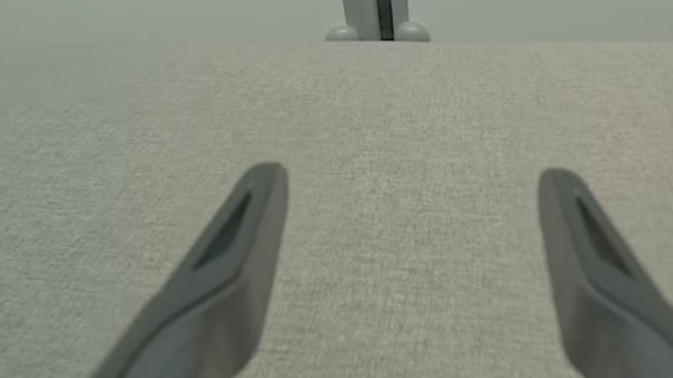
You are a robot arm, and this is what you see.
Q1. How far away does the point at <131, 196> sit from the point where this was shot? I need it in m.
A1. 0.280 m.

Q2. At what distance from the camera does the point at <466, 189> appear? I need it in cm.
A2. 25.4 cm.

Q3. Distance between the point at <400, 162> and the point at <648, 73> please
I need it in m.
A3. 0.156 m.

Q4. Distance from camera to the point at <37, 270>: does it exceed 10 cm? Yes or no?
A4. Yes.

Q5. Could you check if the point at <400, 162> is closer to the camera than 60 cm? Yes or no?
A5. Yes.

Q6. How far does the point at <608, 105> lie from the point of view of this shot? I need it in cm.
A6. 29.5 cm.

